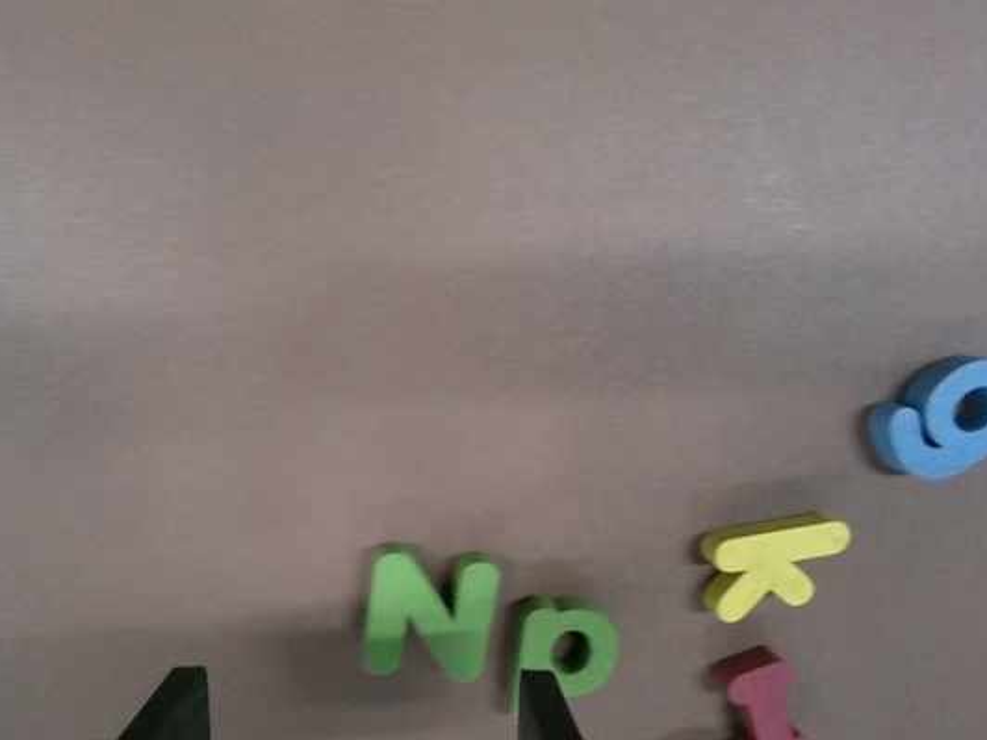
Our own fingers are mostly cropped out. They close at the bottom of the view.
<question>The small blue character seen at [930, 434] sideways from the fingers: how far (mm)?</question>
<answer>Right: 135 mm.</answer>
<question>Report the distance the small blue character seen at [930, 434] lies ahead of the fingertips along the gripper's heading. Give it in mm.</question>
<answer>12 mm.</answer>
